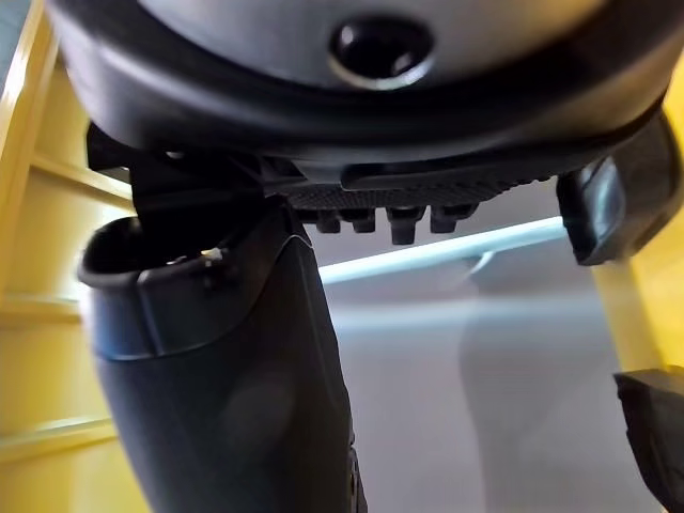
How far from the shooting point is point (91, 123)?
0.210 ft

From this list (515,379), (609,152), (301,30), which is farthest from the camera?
(515,379)

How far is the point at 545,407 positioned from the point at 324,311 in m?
0.14

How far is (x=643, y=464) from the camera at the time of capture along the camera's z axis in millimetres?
112

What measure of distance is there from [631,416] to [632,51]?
109 mm

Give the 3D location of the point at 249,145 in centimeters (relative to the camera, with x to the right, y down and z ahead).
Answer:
(-1.7, -2.0, 5.7)

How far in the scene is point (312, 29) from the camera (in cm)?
4.4

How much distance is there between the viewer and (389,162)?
62 millimetres

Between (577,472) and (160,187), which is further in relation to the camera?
(577,472)

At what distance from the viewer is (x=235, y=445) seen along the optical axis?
6.1cm

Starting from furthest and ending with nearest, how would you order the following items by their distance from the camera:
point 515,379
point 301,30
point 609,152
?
point 515,379, point 609,152, point 301,30

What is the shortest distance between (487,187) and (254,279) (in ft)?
0.18

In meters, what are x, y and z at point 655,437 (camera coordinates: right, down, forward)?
(0.083, 0.047, 0.085)

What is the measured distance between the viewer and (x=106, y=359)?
54 millimetres

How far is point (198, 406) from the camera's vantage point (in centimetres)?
5.7

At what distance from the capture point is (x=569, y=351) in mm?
158

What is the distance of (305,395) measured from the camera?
0.07 metres

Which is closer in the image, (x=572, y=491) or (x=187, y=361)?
(x=187, y=361)

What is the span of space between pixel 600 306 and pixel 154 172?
195 mm

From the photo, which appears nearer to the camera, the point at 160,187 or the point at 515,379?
the point at 160,187

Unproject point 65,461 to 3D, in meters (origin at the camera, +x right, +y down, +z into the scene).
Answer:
(-0.117, 0.083, 0.132)

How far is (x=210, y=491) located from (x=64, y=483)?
0.424 ft

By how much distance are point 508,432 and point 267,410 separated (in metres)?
0.17
